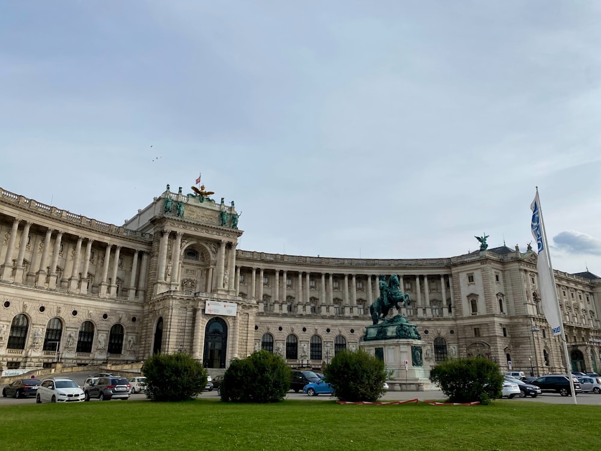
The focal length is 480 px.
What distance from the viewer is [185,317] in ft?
190

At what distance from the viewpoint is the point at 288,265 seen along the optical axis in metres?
79.5

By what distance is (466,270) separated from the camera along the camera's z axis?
7950 centimetres

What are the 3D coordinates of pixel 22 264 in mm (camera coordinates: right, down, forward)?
(-31395, 4378, 54500)

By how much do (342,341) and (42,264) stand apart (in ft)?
145

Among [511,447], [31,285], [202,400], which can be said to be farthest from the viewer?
[31,285]

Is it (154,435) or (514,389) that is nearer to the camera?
(154,435)

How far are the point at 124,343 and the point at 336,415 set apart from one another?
159 feet

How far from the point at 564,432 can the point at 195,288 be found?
57.2 meters

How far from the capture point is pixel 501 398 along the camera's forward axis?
107 ft

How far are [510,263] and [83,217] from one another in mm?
64704

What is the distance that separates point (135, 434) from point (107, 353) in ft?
158

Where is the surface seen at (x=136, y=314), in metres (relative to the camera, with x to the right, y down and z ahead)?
(-21.46, 11.57, 63.00)

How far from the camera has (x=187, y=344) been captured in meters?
56.9

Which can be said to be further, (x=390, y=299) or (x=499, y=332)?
(x=499, y=332)

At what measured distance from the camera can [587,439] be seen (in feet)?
48.9

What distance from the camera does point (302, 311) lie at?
7756 centimetres

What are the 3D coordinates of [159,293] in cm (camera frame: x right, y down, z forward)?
(-1811, 869, 6200)

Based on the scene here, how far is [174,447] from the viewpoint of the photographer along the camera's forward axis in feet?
44.7

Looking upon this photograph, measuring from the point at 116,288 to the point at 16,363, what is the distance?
15.2 m

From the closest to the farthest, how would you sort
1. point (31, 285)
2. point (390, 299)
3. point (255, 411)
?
point (255, 411) < point (390, 299) < point (31, 285)

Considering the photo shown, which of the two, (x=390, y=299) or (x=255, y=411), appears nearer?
(x=255, y=411)

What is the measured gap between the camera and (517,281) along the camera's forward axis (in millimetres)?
77250
